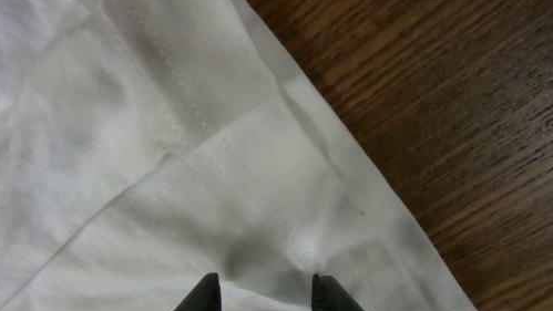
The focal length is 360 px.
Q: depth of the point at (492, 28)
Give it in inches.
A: Maybe 3.3 in.
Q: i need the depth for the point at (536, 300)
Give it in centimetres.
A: Close to 10.0 cm.
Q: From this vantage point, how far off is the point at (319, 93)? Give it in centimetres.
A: Estimated at 9.1 cm.
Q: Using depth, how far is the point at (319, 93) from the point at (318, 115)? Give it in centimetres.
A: The distance is about 0.6 cm.
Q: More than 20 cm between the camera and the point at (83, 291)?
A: No.
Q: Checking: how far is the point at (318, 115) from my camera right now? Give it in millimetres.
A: It's about 91 mm away.
